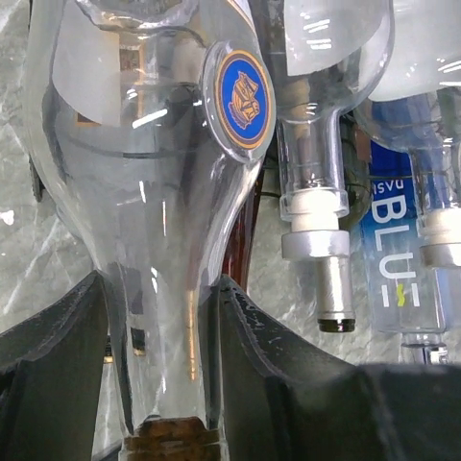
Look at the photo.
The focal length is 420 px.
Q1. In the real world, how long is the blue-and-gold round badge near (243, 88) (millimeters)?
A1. 26

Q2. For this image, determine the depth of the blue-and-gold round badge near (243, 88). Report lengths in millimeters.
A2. 109

